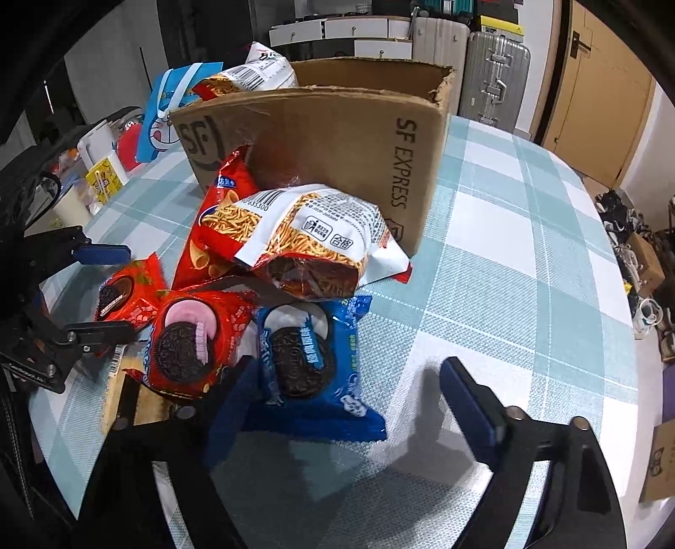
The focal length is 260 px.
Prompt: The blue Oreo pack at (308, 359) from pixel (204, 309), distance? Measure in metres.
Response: Roughly 0.060 metres in a straight line.

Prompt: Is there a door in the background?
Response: Yes, there is a wooden-coloured door at the back on the right.

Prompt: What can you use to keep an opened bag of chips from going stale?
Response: A bag clip

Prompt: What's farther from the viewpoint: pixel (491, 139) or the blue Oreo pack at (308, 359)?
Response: Pixel (491, 139).

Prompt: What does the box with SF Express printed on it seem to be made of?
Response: It seems to be made of brown cardboard.

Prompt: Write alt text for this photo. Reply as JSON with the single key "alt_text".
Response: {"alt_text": "Packaged snacks in red and blue wrappers beside an open box on a checked tablecloth, with black gripper jaws in the foreground."}

